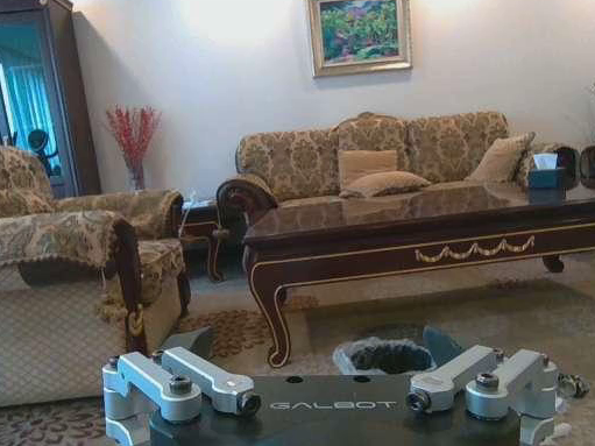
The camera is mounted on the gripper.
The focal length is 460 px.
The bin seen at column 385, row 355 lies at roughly 1.22 meters from the camera.
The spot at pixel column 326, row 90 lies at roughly 3.70 meters from the camera.
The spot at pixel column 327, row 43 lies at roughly 3.64 meters from the camera.
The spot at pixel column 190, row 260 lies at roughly 3.47 meters from the camera.
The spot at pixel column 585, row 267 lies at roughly 2.52 meters from the camera.
